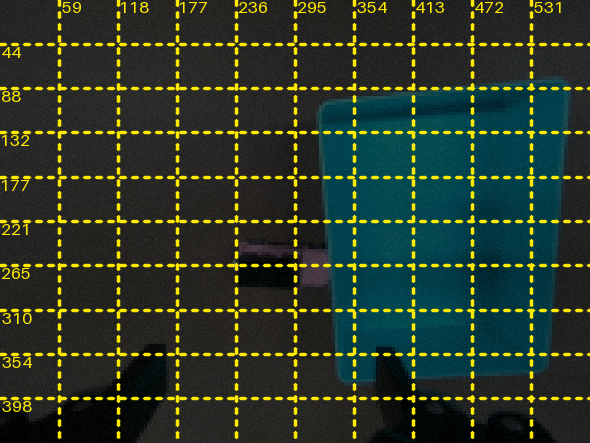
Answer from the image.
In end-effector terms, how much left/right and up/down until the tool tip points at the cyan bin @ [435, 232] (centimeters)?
18.0 to the right, then 1.8 up
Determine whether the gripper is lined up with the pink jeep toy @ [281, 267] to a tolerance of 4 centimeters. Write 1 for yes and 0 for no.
1
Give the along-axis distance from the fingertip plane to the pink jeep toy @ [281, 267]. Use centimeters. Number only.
25.9
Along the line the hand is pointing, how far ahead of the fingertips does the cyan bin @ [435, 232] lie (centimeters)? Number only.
26.9
